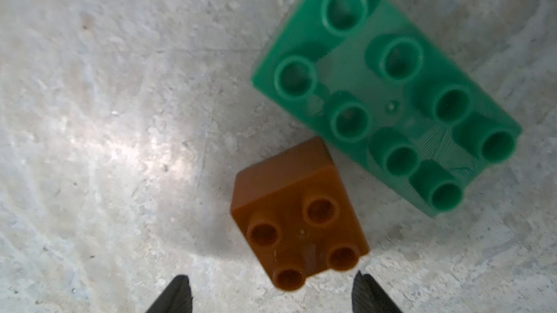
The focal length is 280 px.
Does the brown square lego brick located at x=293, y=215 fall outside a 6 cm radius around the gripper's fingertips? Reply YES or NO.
NO
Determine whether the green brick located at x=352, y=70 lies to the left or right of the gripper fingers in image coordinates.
right
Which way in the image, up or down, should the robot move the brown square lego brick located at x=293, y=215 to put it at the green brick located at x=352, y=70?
up
